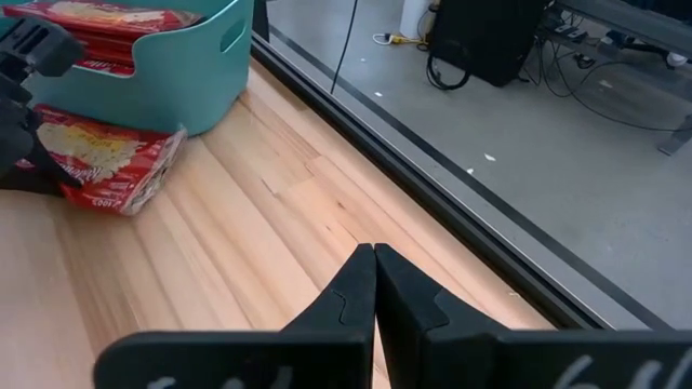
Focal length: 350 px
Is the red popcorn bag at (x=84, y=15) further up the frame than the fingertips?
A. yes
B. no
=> A
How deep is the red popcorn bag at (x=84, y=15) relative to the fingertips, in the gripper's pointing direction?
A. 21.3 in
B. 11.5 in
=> B
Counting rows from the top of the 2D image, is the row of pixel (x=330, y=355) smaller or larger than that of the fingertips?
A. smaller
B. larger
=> B
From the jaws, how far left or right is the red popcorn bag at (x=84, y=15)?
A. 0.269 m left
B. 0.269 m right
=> A
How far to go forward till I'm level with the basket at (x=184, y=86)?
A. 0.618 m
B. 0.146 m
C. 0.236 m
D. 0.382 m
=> C
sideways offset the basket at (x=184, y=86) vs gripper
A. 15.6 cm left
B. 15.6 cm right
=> A
